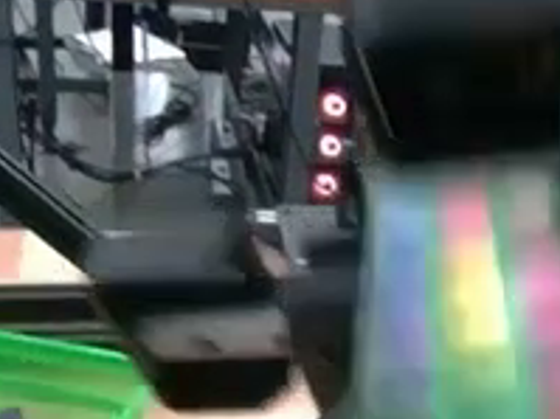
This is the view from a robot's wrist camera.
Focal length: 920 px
Find which of the point at 125,381 and the point at 178,144 lies farther from the camera.

point at 178,144

For this image, determine the depth of the point at 116,43. Answer in meters. A rough figure will do.

3.3

What's the as-the-crow-flies distance from the point at 175,66 to the point at 125,381 (meters)? A rough figure will do.

2.8

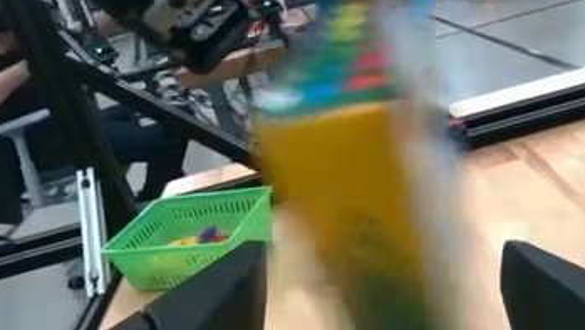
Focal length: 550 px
Find which of the point at 20,30 and the point at 20,106 lies farther from the camera.

point at 20,106

For this image, determine the depth of the point at 205,237. Answer in meters. A rough figure will do.

0.6

What's the as-the-crow-flies distance from the point at 20,30 to the point at 552,329 (meters)? A rough figure will do.

0.6

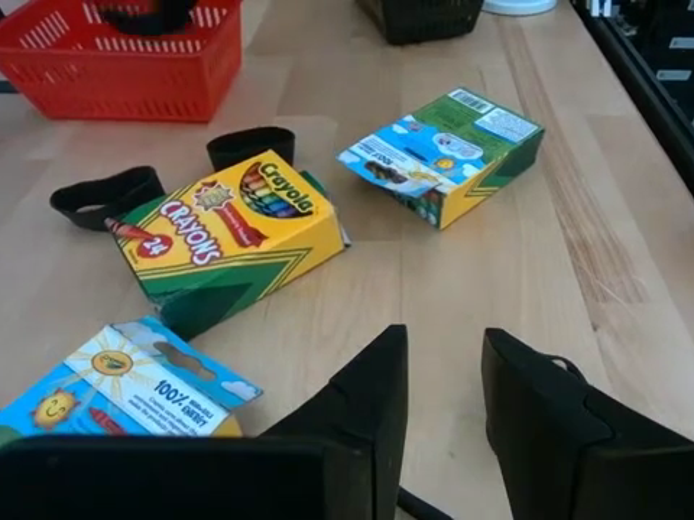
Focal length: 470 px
Find which of the point at 482,28 and the point at 96,374 lies farther from the camera.

point at 482,28

For this image, determine the depth of the point at 88,214. Answer in meters. A rough figure will do.

0.3

What's the as-the-crow-flies distance from the point at 227,315 to the point at 482,28 (meters)? A rough figure will do.

0.4

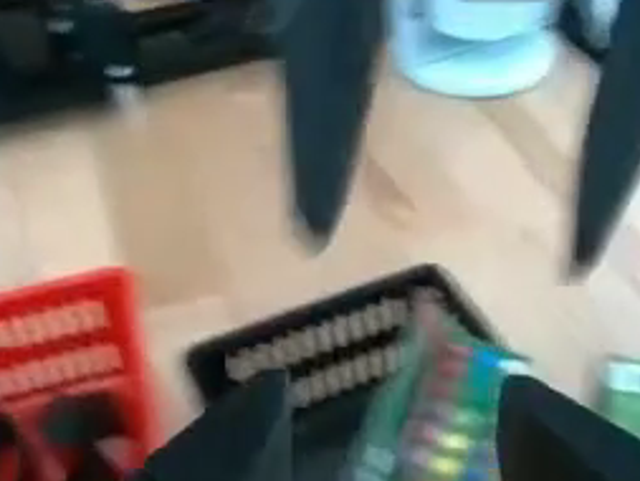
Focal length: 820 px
Find which of the point at 517,170 and the point at 623,393 lies farther from the camera.

point at 517,170

For this image, determine the depth of the point at 499,56. Answer in meters. A rough figure will do.

0.5

What's the as-the-crow-flies distance from the point at 535,246 to the point at 395,155 (meters)? A rough figure will do.

0.1

